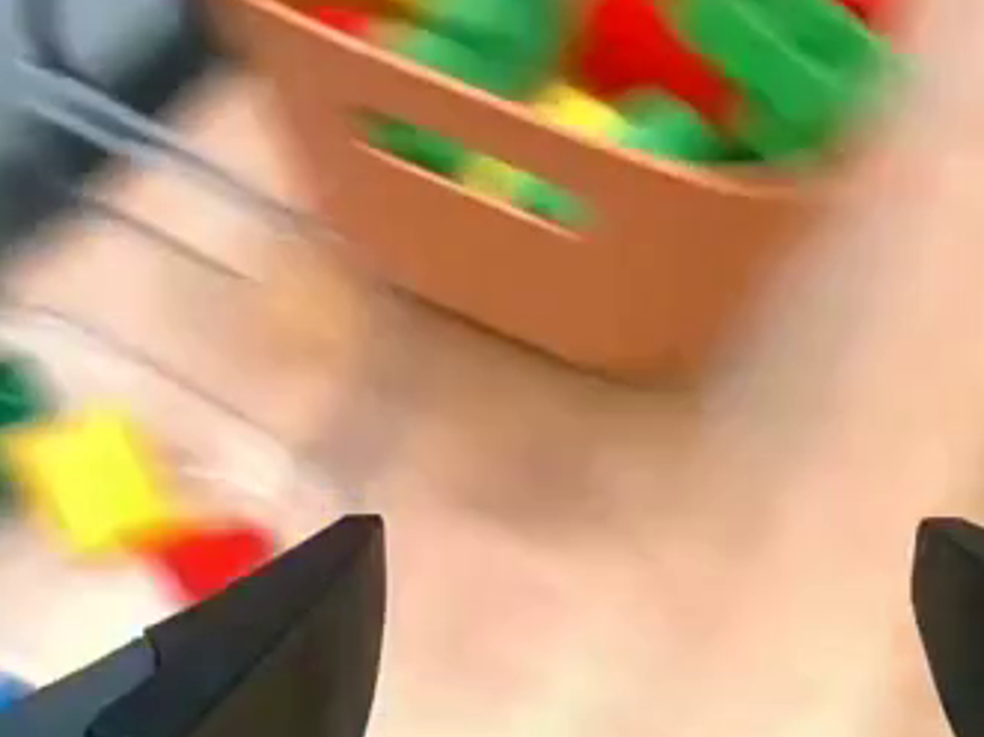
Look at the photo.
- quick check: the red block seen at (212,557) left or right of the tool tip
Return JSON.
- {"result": "left"}
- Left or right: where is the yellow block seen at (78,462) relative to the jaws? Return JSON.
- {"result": "left"}
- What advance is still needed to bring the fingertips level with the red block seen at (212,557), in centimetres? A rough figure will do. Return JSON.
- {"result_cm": 13}
